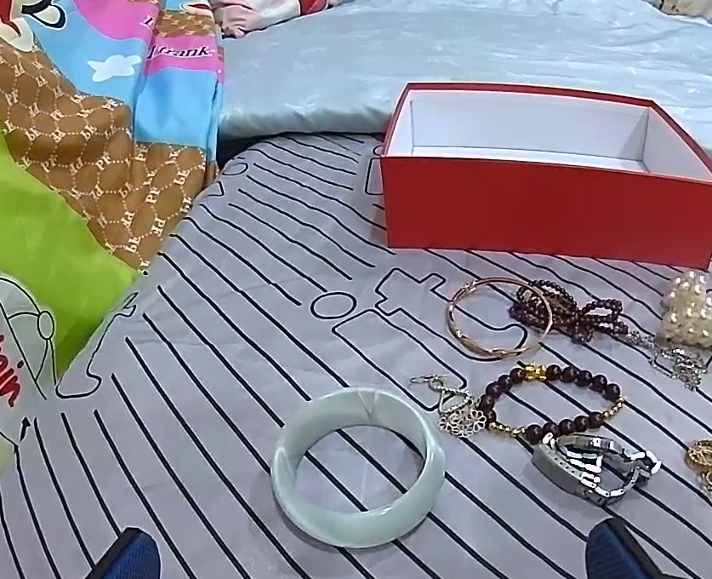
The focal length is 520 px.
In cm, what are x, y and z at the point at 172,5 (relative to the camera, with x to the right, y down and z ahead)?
(-29.7, -47.8, 73.6)

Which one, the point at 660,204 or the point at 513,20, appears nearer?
the point at 660,204

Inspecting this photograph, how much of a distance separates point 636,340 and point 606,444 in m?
0.087

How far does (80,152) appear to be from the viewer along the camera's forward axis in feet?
1.407

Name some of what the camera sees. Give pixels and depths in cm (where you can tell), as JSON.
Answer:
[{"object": "dark red bead string", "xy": [572, 315]}, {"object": "jade bangle", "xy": [357, 468]}, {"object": "brown bead bracelet", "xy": [555, 404]}, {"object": "small silver chain", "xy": [453, 409]}, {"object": "red box", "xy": [551, 204], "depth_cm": 30.5}, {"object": "thin gold bangle", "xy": [492, 329]}]

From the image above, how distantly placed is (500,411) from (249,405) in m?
0.122

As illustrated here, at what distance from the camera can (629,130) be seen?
0.426 metres

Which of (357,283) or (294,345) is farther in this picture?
(357,283)

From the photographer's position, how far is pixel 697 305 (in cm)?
24.7

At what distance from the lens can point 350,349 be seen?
27.5cm

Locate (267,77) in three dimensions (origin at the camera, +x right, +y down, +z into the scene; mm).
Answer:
(-108, -266, 607)

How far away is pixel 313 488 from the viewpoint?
21.3cm

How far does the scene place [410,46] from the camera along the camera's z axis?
0.679m

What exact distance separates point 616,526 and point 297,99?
1.658 ft

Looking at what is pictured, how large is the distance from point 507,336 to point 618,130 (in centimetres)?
28.7

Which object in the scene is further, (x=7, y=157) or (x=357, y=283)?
(x=7, y=157)

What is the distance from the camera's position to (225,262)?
0.350m

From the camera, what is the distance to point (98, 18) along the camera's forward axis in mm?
552
